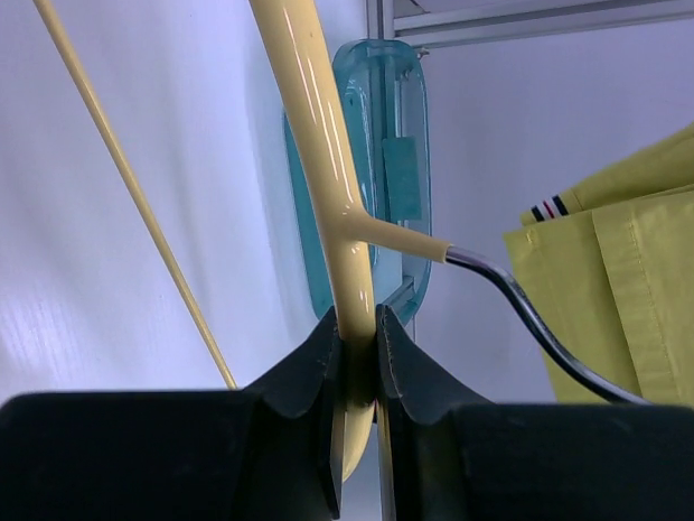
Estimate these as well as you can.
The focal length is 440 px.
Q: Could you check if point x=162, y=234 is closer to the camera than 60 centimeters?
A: yes
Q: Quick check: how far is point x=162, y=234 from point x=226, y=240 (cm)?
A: around 7.2 centimeters
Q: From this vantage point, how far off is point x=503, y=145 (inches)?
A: around 28.0 inches
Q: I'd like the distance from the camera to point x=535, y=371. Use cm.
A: around 81.8 centimeters
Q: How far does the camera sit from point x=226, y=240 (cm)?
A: around 41.4 centimeters
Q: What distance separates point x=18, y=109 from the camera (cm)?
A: around 25.5 centimeters
